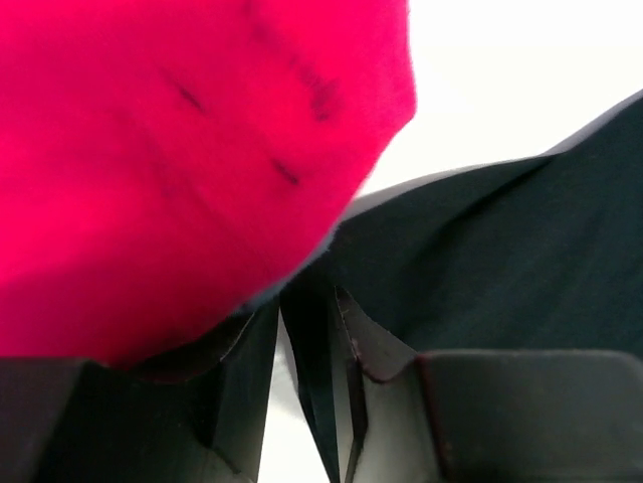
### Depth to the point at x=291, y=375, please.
6.5 in

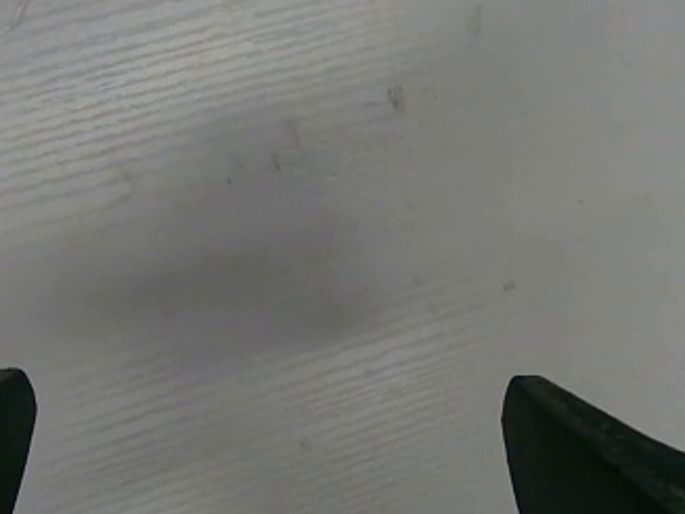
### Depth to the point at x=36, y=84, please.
8.3 in

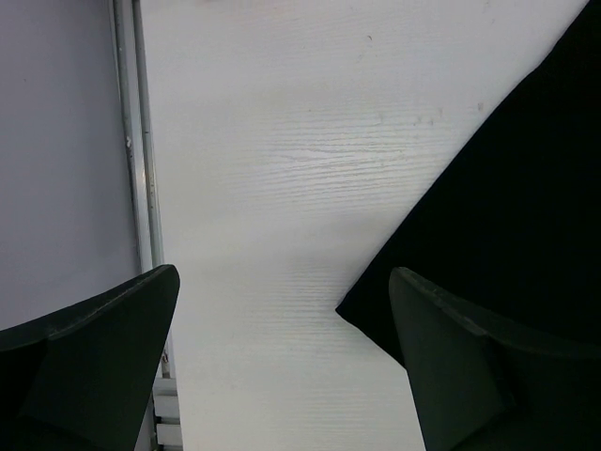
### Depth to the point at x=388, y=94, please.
11.5 in

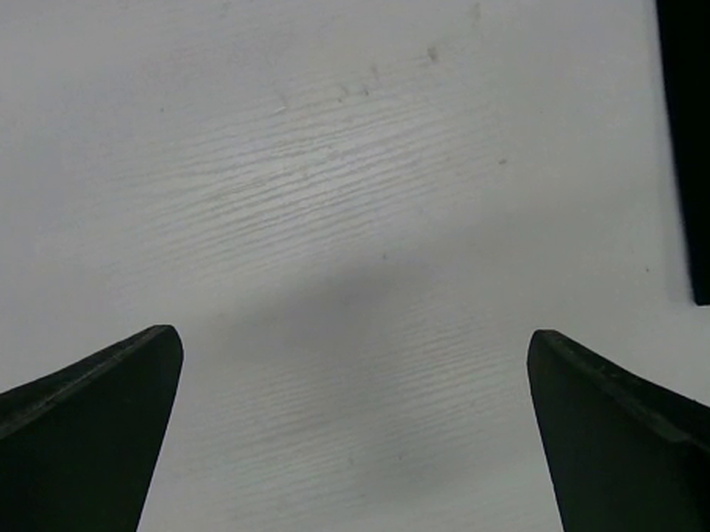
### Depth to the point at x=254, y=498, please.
12.0 in

